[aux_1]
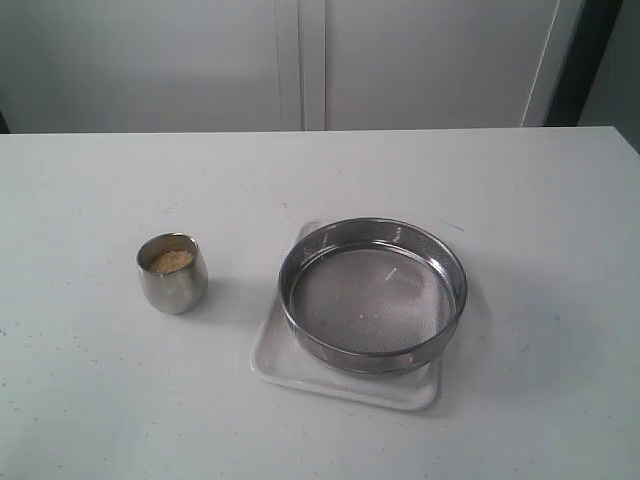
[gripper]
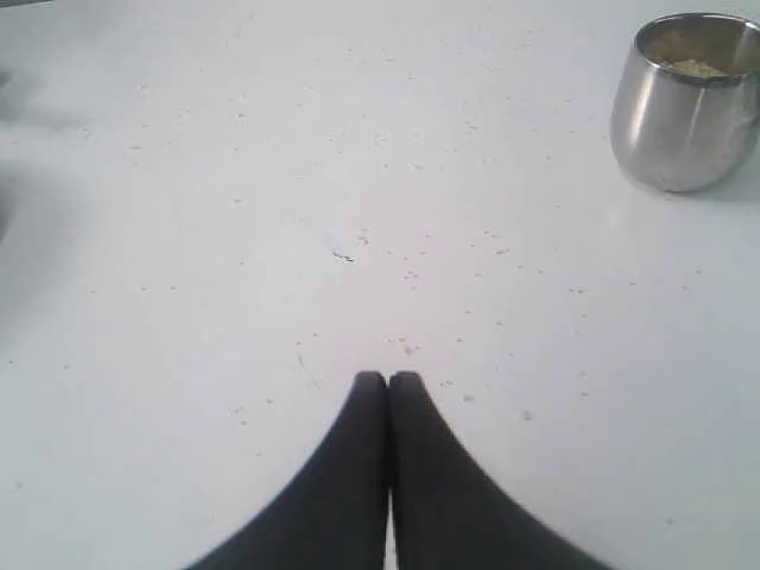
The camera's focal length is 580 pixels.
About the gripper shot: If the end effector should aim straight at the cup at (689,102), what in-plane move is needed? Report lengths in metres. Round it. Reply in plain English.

Go 0.15 meters right and 0.04 meters up.

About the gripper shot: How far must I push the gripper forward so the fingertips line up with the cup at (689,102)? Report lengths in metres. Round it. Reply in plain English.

Roughly 0.19 meters.

